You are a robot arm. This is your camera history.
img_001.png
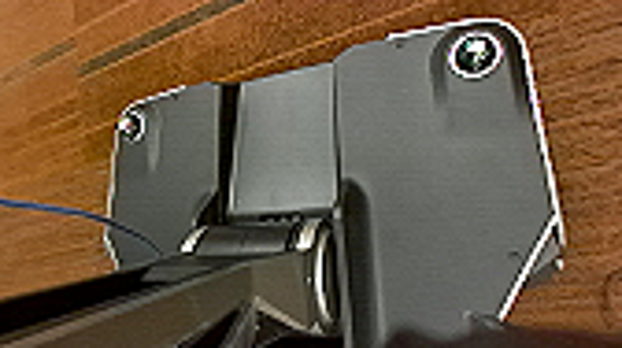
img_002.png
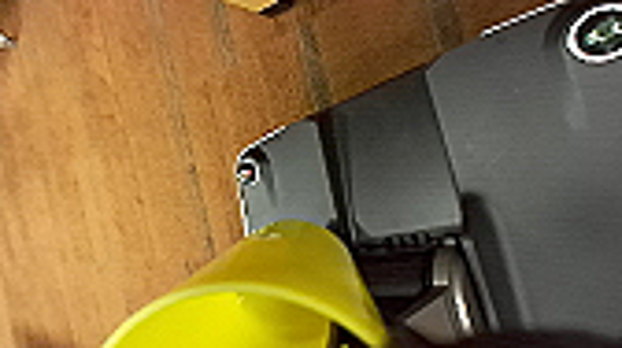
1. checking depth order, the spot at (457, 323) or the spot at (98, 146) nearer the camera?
The spot at (457, 323)
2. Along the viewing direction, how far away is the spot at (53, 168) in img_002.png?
2.060 metres
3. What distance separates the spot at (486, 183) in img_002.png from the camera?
0.399 metres
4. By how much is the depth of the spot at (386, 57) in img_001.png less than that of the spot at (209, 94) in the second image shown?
0.687 metres
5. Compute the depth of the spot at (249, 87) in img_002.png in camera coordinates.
0.993 metres
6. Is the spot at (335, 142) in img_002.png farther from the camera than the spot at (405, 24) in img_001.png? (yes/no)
No
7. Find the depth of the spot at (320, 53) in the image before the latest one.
0.730 metres
